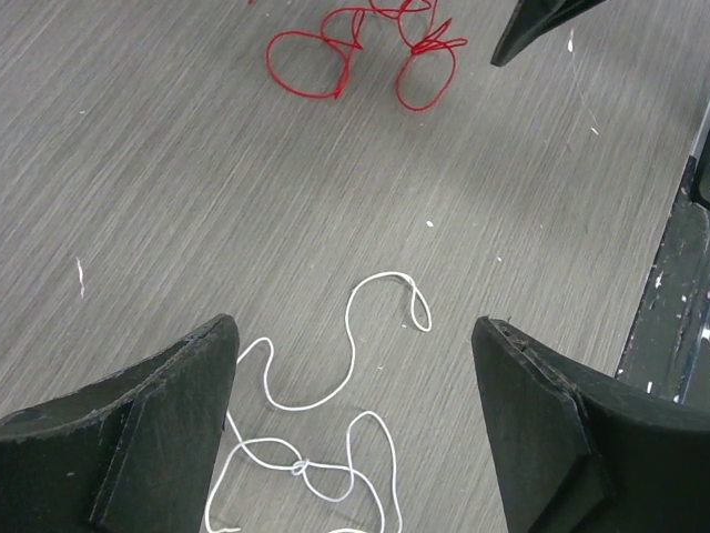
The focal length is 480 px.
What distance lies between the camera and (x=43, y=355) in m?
0.295

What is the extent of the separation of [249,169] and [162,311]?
0.374ft

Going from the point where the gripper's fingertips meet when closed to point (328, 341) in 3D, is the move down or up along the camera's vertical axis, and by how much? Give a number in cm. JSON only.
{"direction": "down", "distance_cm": 3.3}

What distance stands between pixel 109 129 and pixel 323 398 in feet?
0.764

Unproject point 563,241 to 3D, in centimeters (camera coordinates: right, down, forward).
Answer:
(17.1, -2.1, 38.8)

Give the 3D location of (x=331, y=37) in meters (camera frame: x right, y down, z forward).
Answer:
(-0.019, -0.182, 0.380)

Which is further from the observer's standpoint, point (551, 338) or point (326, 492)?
point (551, 338)

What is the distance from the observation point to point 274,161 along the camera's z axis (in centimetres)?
35.0

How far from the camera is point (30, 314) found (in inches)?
11.72

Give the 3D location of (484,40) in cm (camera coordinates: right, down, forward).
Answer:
(11.2, -19.6, 41.2)

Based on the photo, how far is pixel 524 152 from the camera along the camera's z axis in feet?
1.304

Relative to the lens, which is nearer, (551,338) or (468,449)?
(468,449)

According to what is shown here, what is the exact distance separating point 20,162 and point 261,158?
152 millimetres

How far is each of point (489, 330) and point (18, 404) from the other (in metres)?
0.290

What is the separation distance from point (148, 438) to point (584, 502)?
0.075 metres

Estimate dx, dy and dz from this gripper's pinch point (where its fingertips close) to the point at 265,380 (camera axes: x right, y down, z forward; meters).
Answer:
(-0.060, 0.056, 0.166)

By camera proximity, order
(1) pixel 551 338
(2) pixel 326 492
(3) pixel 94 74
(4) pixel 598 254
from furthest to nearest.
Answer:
(4) pixel 598 254
(1) pixel 551 338
(3) pixel 94 74
(2) pixel 326 492

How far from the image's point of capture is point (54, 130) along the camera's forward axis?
0.322m

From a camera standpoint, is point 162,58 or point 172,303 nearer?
point 172,303

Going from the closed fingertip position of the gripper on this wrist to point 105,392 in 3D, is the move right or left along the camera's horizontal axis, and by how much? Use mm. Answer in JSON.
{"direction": "left", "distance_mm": 47}

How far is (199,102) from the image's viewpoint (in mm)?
347

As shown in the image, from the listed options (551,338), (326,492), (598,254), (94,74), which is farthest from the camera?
(598,254)

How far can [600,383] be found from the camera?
90 mm

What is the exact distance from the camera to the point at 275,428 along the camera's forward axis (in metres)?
0.314

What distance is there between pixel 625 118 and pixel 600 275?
155 millimetres

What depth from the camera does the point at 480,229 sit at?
0.375 metres

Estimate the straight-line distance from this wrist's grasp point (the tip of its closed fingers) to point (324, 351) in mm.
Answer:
187
